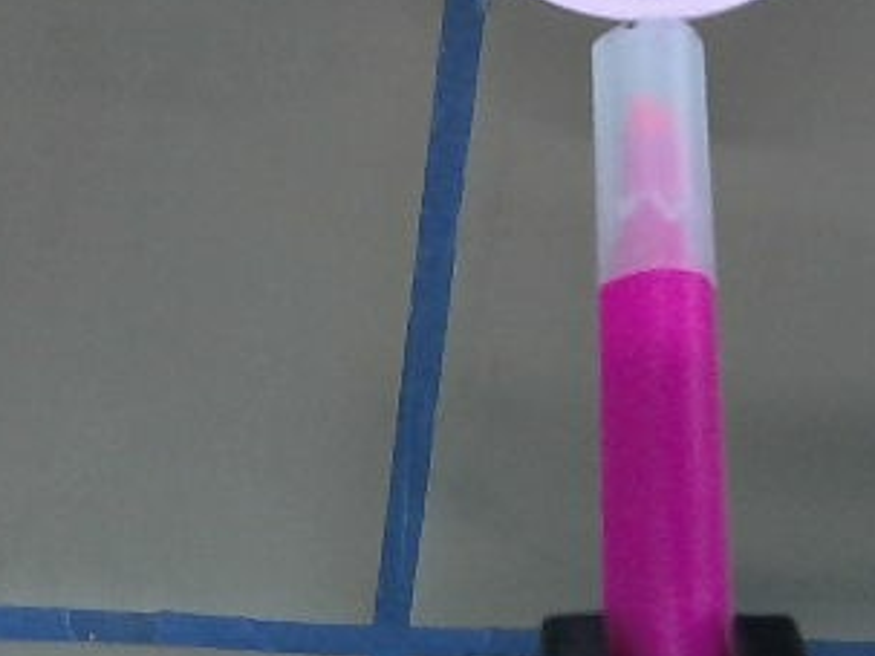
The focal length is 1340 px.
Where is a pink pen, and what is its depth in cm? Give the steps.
Pixel: (662, 408)
Opposite edges: (604, 468), (722, 462)
Apparent span = sqrt((722 - 604)^2 + (468 - 462)^2) = 118 px
Physical span ≈ 1.4 cm
Depth = focal length * physical span / apparent span = 1340 * 1.4 / 118 = 15.9 cm
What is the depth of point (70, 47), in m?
0.309
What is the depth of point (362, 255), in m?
0.334
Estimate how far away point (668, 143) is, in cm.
17.0
